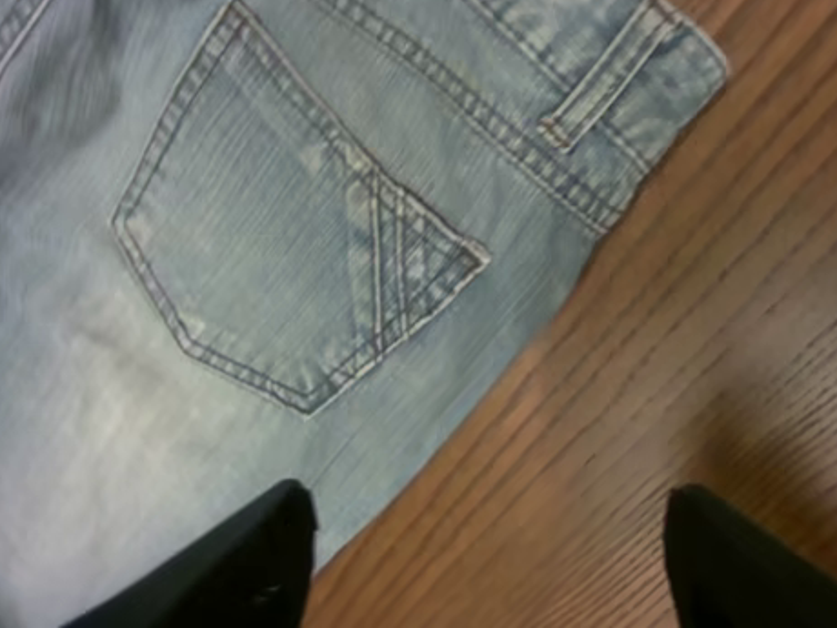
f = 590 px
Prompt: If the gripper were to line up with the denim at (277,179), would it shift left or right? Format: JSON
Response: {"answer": "left"}

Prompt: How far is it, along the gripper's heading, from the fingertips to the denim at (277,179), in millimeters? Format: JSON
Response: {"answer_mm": 158}

